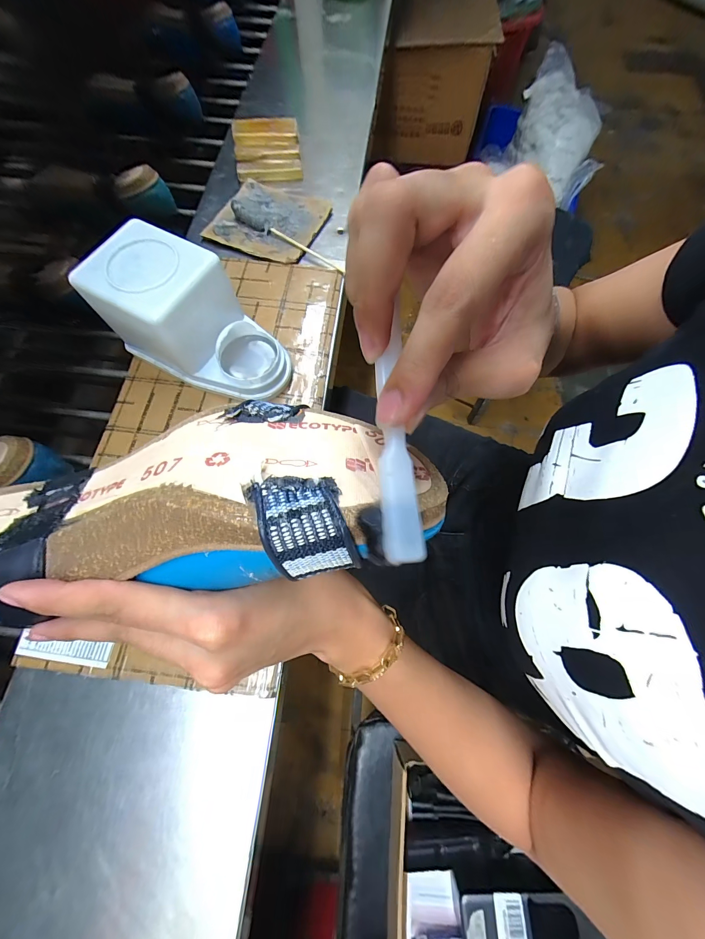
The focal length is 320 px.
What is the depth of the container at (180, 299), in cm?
33.6
